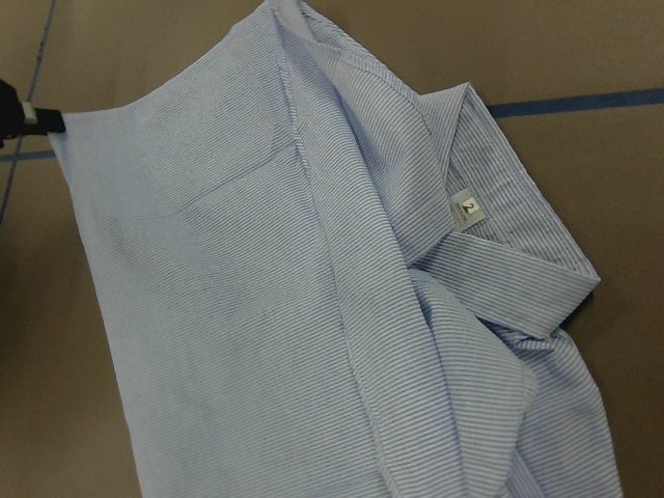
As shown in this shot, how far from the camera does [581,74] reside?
0.312 meters

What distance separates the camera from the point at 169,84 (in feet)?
1.602

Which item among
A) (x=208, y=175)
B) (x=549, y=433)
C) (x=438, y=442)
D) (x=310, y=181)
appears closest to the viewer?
(x=438, y=442)

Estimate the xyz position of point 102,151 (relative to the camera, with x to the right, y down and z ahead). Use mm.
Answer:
(-250, -103, 518)

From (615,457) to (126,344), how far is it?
0.388 meters

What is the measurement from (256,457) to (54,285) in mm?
327

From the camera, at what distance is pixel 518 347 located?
0.953 ft

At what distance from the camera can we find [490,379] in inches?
10.11

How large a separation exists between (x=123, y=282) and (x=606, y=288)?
402 mm

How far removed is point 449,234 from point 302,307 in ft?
0.386

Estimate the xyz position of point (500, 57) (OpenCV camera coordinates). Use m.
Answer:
(0.118, -0.134, 0.339)

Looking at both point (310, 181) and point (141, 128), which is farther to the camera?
point (141, 128)

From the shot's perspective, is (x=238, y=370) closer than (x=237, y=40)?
Yes

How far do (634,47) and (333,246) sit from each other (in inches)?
8.98

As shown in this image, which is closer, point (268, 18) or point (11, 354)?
point (268, 18)

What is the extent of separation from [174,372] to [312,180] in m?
0.200

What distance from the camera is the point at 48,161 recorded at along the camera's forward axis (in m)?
0.583

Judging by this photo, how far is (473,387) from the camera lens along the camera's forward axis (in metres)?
0.255

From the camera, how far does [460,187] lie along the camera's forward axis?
0.327 meters

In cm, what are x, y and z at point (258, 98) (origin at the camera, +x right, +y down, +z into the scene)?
(-6.5, -13.1, 41.9)

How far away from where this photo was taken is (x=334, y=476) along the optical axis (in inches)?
12.34

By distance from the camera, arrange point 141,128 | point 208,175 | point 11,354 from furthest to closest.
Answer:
1. point 11,354
2. point 141,128
3. point 208,175

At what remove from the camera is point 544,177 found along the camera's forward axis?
31.0 centimetres
